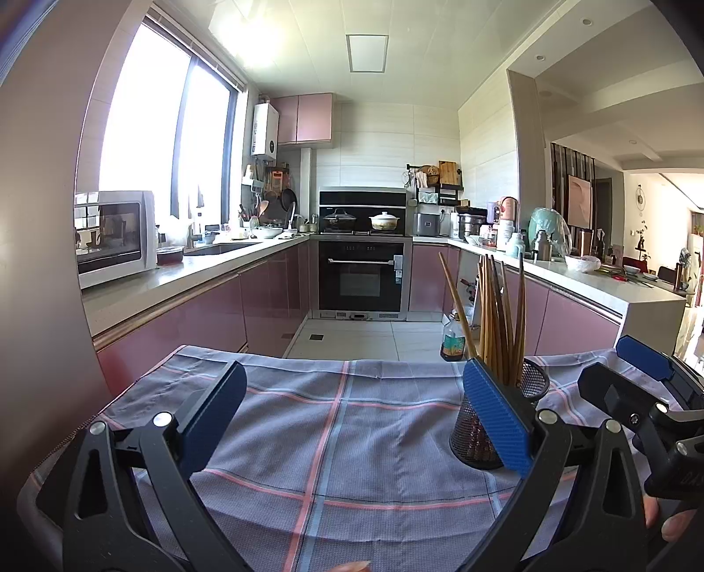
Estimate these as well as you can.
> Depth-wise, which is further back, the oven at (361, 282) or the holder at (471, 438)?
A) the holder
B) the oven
B
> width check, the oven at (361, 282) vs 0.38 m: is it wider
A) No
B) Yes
B
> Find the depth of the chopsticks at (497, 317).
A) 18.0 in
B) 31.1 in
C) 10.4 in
C
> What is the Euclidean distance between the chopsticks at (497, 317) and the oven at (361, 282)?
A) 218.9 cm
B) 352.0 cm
A
